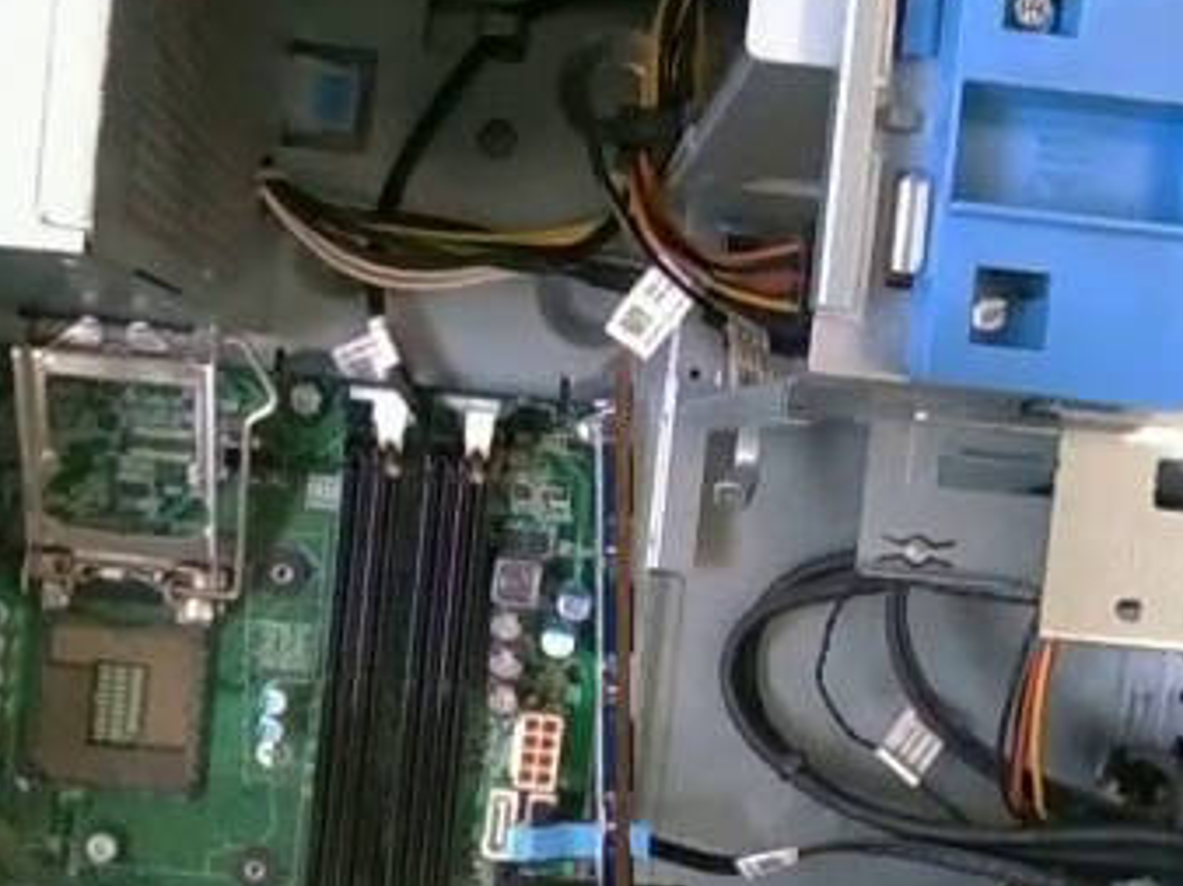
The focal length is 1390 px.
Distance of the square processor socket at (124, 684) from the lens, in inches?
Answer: I'd say 13.5 inches.
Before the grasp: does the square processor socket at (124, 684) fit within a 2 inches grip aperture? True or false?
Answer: True
